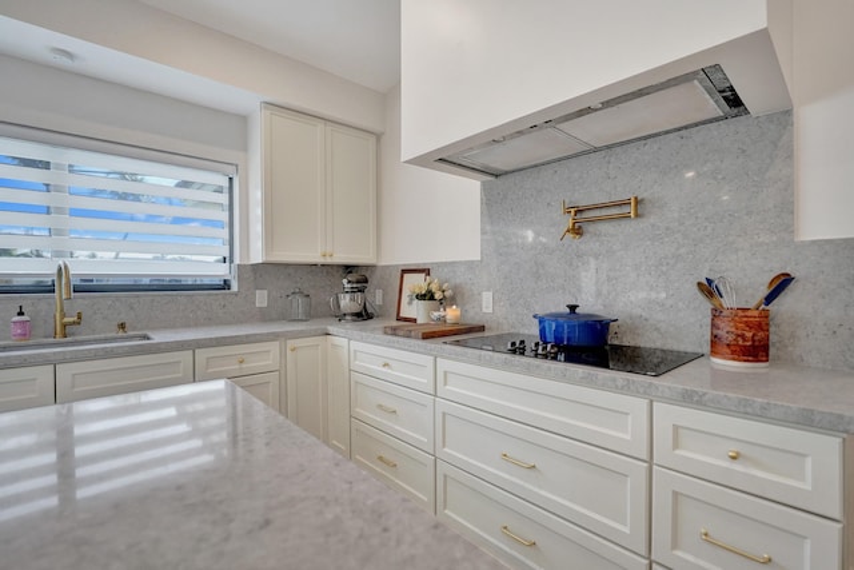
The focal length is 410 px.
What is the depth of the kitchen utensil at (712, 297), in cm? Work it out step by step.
Opposite edges: (697, 282), (723, 309)
Actual size ≈ 13.5 cm
Apparent size = √((723 − 697)² + (309 − 282)²) = 37 px
Depth = focal length × actual size ÷ apparent size = 410 × 13.5 ÷ 37 = 149.6 cm
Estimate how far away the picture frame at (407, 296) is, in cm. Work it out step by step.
Opposite edges: (415, 268), (410, 321)
Actual size ≈ 37.8 cm
Apparent size = √((415 − 410)² + (321 − 268)²) = 53 px
Depth = focal length × actual size ÷ apparent size = 410 × 37.8 ÷ 53 = 292.4 cm
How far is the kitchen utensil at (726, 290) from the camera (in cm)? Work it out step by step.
Opposite edges: (716, 277), (736, 306)
Actual size ≈ 12.4 cm
Apparent size = √((736 − 716)² + (306 − 277)²) = 35 px
Depth = focal length × actual size ÷ apparent size = 410 × 12.4 ÷ 35 = 145.3 cm
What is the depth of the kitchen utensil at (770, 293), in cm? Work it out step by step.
Opposite edges: (789, 272), (754, 309)
Actual size ≈ 16.7 cm
Apparent size = √((789 − 754)² + (309 − 272)²) = 51 px
Depth = focal length × actual size ÷ apparent size = 410 × 16.7 ÷ 51 = 134.3 cm
